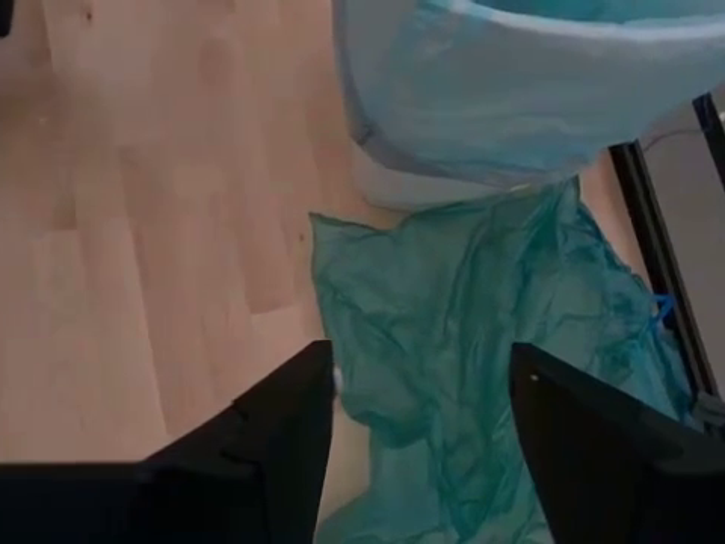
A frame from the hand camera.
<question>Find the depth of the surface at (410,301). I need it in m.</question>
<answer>0.422 m</answer>
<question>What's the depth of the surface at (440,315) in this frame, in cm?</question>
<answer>42.1 cm</answer>
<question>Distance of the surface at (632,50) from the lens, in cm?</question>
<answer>17.9 cm</answer>
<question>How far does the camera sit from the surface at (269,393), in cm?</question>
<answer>7.6 cm</answer>
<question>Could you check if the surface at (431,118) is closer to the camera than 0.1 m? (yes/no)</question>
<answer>no</answer>
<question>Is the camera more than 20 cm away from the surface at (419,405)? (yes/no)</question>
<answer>yes</answer>
